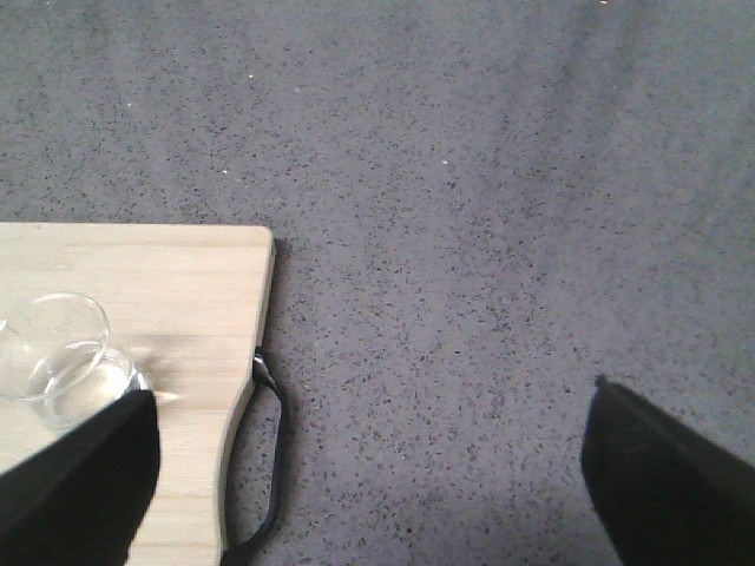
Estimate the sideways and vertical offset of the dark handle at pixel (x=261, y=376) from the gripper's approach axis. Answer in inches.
2.4 inches to the left and 3.3 inches down.
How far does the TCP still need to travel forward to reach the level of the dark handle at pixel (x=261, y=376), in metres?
~0.159 metres.
